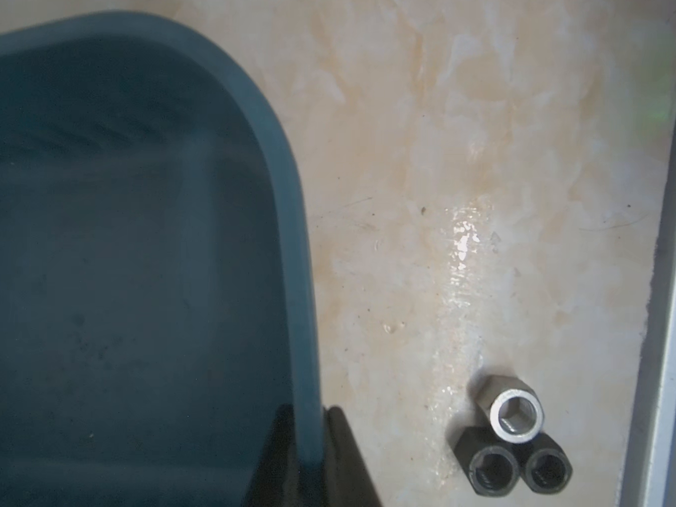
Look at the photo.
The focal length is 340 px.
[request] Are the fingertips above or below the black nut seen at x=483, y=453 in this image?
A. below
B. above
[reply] B
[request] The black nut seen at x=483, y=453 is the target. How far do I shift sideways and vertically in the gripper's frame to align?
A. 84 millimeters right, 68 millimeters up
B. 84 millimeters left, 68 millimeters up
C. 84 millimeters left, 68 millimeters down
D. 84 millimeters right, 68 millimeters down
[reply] D
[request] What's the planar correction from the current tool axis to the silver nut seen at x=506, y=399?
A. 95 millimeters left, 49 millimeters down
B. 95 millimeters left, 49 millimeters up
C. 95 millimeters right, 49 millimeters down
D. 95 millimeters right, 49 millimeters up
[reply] C
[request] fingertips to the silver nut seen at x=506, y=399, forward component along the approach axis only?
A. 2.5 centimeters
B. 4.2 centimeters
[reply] B
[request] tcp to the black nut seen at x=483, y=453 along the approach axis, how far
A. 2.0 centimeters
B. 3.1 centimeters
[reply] B
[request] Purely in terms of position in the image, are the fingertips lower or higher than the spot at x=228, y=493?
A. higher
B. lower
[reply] A
